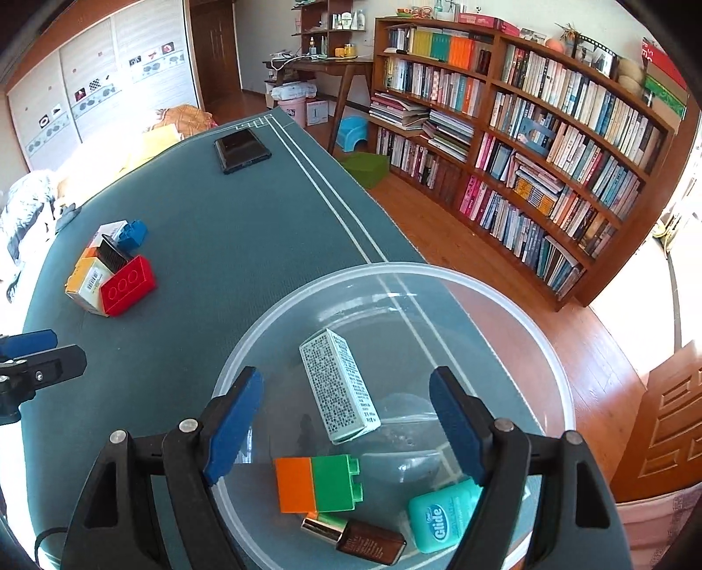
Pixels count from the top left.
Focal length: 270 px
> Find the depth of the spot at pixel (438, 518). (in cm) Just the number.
10.7
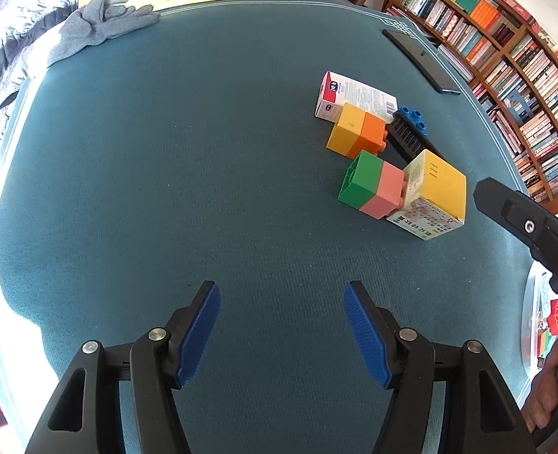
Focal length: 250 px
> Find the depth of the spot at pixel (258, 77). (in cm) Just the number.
21.3
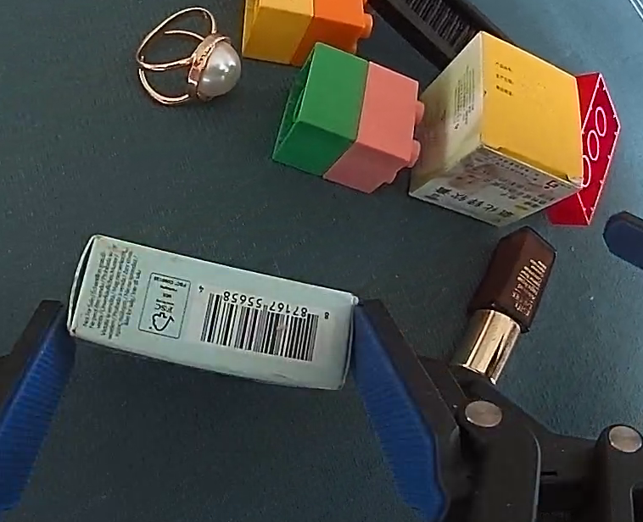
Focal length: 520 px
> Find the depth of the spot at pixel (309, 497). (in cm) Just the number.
15.2
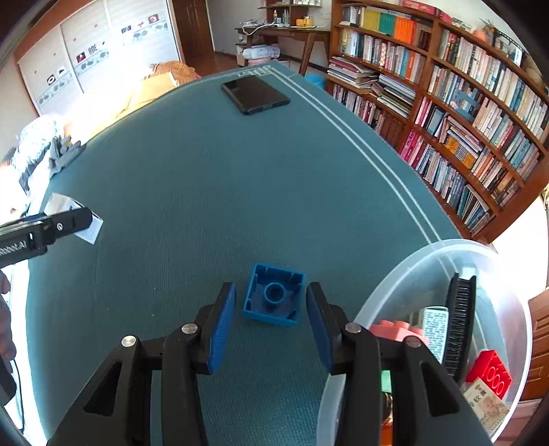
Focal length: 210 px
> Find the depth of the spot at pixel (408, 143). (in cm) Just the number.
108.6
